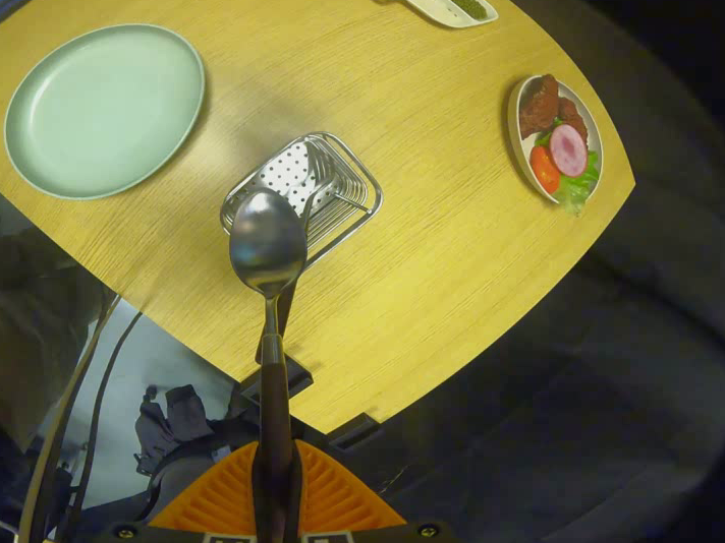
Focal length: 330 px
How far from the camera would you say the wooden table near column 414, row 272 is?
Roughly 369 millimetres.
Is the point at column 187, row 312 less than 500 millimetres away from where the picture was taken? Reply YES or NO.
YES.
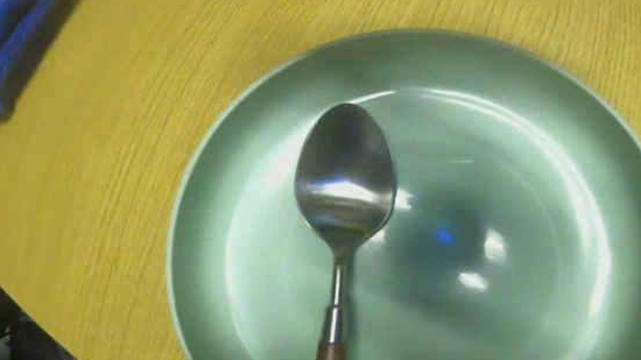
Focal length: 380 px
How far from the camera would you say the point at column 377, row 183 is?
Roughly 141 millimetres.
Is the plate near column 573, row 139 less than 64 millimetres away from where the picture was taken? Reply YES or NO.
NO.
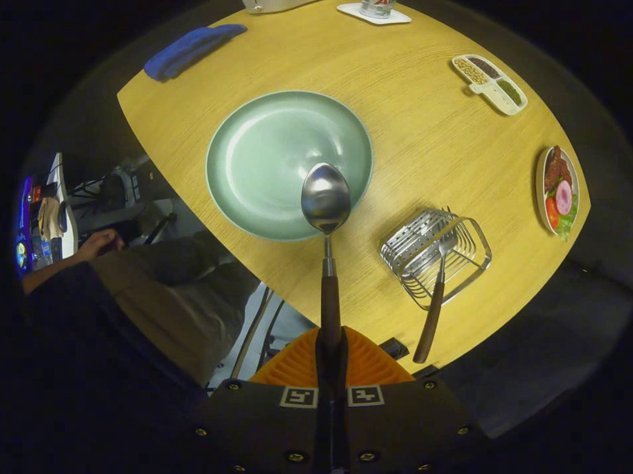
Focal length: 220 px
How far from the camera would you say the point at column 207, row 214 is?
Roughly 278 millimetres.
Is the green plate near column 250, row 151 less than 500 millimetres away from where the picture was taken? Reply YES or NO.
YES.
